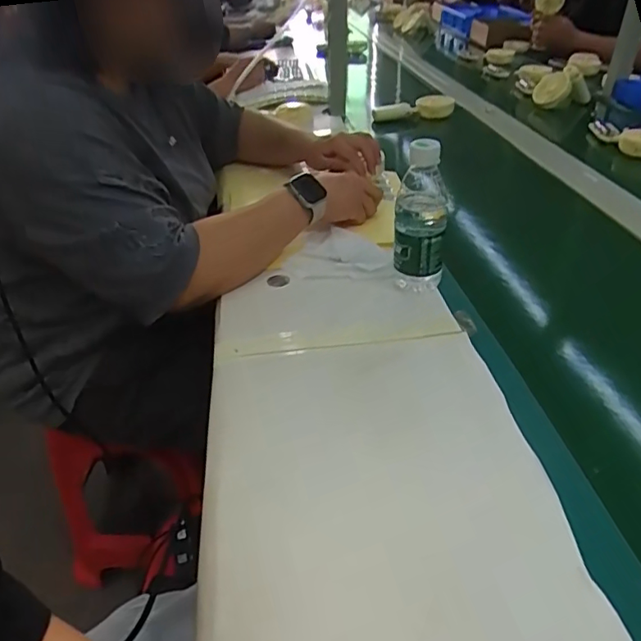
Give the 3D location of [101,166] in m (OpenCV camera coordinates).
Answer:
(-0.261, -0.183, 0.644)

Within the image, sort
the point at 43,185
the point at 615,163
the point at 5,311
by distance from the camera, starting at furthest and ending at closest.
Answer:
the point at 615,163 > the point at 5,311 > the point at 43,185

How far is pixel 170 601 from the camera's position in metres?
0.566

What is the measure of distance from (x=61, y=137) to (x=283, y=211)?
27.0cm

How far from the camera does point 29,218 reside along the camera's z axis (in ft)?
2.116

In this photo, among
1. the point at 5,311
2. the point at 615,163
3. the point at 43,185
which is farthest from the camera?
the point at 615,163

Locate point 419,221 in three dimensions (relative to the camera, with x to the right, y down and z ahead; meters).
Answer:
(0.117, -0.117, 0.637)

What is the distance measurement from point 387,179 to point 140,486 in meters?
0.932

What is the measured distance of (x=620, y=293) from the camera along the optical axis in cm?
112.5

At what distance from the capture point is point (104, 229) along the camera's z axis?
0.604 m

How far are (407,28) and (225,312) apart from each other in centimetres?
197.2

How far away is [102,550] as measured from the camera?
1.071 m

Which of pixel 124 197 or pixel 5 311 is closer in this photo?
pixel 124 197

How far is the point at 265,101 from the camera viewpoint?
4.239 feet

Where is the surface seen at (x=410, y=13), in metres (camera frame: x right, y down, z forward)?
(0.360, -1.231, 2.166)

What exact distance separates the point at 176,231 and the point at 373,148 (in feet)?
1.161

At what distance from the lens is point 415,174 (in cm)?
59.2

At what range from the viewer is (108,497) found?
4.357ft

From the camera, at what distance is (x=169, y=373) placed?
747mm

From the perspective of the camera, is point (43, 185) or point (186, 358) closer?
point (43, 185)

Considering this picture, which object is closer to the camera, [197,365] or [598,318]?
[197,365]

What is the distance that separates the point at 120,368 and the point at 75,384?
7.5cm

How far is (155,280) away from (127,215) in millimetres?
82
